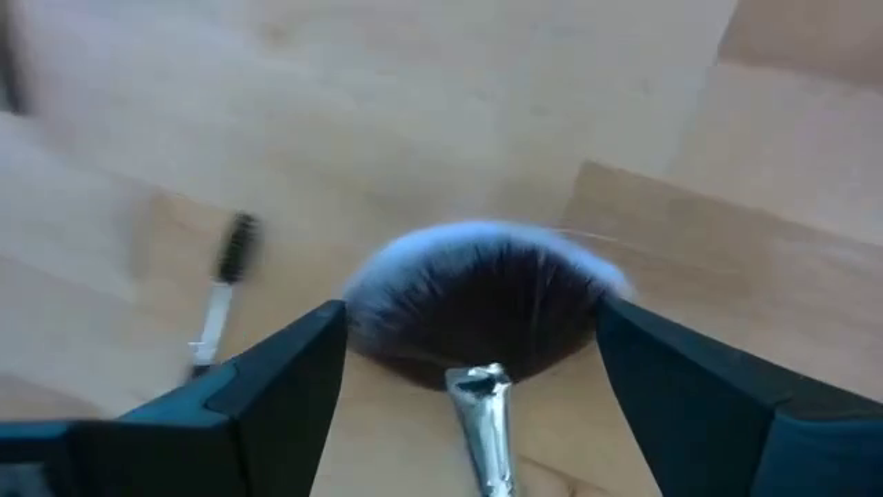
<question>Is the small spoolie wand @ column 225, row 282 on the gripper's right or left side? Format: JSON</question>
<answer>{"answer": "left"}</answer>
